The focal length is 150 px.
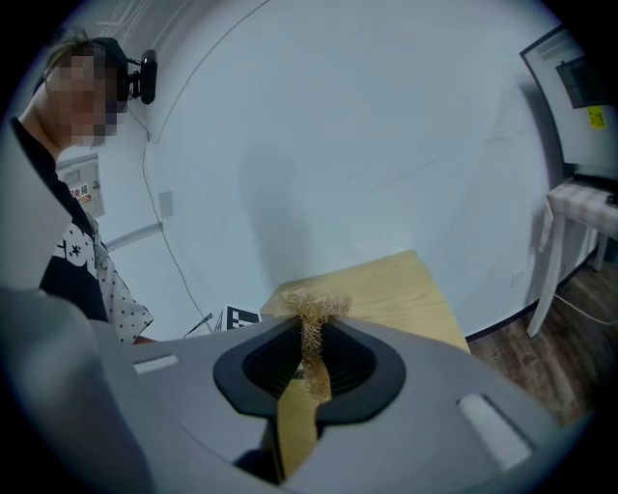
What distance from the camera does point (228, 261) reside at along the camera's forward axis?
79.2 centimetres

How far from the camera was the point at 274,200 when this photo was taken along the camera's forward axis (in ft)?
1.847

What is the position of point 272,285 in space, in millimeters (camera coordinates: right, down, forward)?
(-194, 224, 739)

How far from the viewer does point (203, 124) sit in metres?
0.533

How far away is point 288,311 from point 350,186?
451 millimetres

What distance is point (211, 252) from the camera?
81.8cm

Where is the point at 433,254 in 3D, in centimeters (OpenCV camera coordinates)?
(44.4, 4.1, 43.2)

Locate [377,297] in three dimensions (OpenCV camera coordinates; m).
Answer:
(0.175, 0.143, 0.345)

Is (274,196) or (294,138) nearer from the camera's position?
(294,138)

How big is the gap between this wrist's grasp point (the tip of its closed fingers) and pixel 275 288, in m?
0.684

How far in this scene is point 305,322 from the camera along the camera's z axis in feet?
0.319

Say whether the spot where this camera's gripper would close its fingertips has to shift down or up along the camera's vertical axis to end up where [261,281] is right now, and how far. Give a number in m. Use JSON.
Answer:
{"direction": "down", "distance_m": 0.157}

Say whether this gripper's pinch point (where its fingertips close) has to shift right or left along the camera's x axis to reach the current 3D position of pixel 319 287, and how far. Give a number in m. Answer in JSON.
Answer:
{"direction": "right", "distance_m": 0.043}

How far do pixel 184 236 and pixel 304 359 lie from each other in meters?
1.213

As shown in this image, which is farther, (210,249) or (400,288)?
(210,249)

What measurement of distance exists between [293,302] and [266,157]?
1.884 ft

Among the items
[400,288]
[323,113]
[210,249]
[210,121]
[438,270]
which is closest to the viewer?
[400,288]

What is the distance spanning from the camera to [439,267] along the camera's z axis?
0.436 m

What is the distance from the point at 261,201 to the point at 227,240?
332 millimetres

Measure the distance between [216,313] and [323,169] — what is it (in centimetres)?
127.5

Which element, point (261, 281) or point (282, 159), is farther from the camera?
point (261, 281)

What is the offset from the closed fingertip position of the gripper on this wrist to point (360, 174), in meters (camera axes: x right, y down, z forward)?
(0.171, -0.274, 0.322)

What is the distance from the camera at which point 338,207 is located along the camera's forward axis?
0.495 meters

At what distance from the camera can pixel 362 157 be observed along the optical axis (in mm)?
407

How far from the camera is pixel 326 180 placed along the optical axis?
1.549ft

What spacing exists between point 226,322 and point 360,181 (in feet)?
1.620

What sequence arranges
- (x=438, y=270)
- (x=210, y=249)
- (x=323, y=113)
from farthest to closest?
(x=210, y=249), (x=438, y=270), (x=323, y=113)
